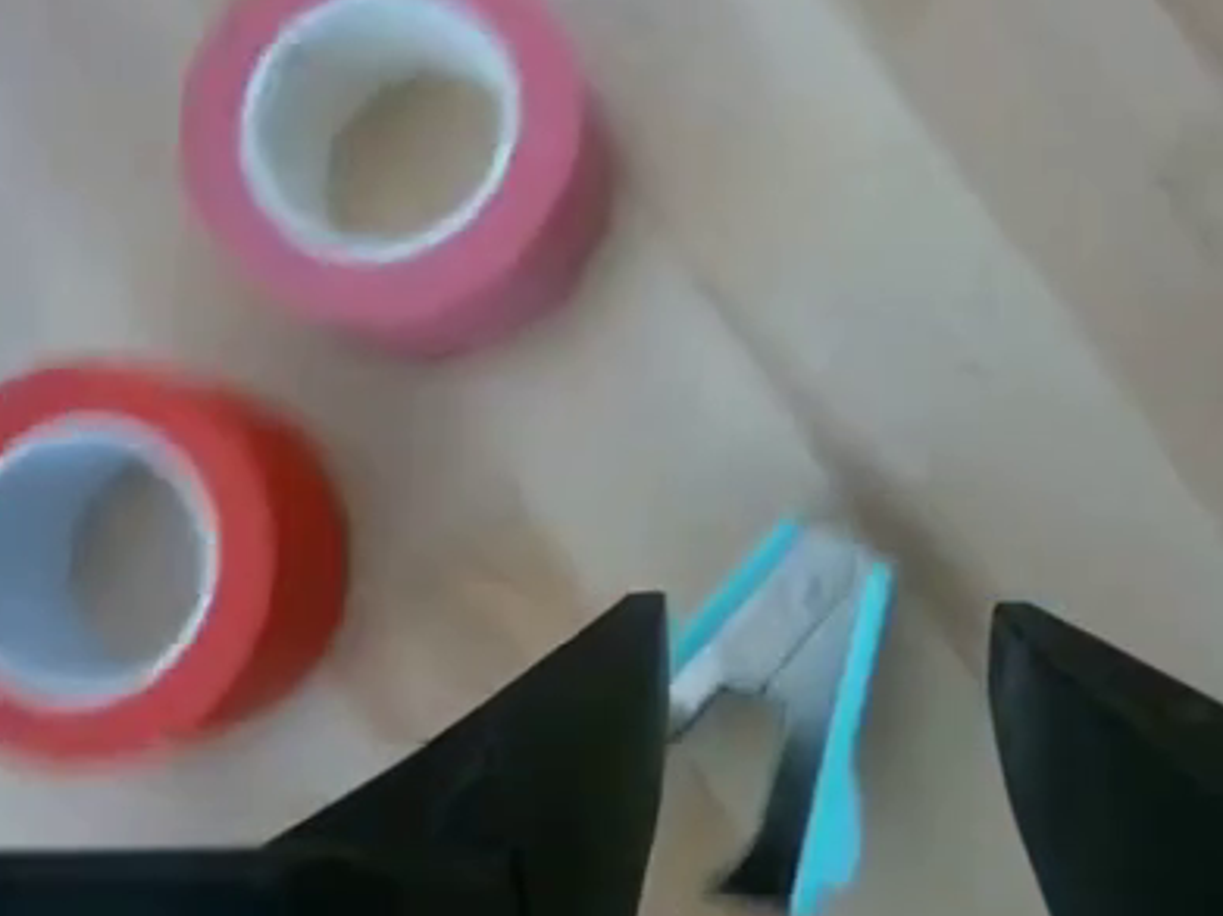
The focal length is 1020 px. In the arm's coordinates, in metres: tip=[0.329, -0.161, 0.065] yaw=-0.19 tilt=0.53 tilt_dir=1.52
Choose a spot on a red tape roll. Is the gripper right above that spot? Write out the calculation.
Red tape roll: at (1, 654)
Going straight down, the gripper lands at: (830, 646)
Error right in the image ≈ -0.126 m
Error up in the image ≈ -0.002 m
Image right, in the arm's axes = (cos(yaw), sin(yaw)) = (cos(-0.19), sin(-0.19)) = (0.982, -0.189)
Image up, in the arm's axes = (-sin(yaw), cos(yaw)) = (0.189, 0.982)
Move = error right * image right + error up * image up = -0.126 * (0.982, -0.189) + (-0.002) * (0.189, 0.982) = (-0.124, 0.022) m
Goal = tip + move = (0.329, -0.161) + (-0.124, 0.022) = (0.205, -0.139) m
Distance to move = sqrt((-0.124)^2 + 0.022^2) = 0.126 m
Lined up (within 0.02 m)? 0.126 >= 0.02, so no
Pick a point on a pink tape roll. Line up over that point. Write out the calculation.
Pink tape roll: at (392, 4)
Going straight down, the gripper lands at: (830, 646)
Error right in the image ≈ -0.065 m
Error up in the image ≈ 0.096 m
Image right, in the arm's axes = (cos(yaw), sin(yaw)) = (cos(-0.19), sin(-0.19)) = (0.982, -0.189)
Image up, in the arm's axes = (-sin(yaw), cos(yaw)) = (0.189, 0.982)
Move = error right * image right + error up * image up = -0.065 * (0.982, -0.189) + 0.096 * (0.189, 0.982) = (-0.046, 0.107) m
Goal = tip + move = (0.329, -0.161) + (-0.046, 0.107) = (0.283, -0.054) m
Distance to move = sqrt((-0.046)^2 + 0.107^2) = 0.116 m
Lined up to begin with (within 0.02 m)? 0.116 >= 0.02, so no
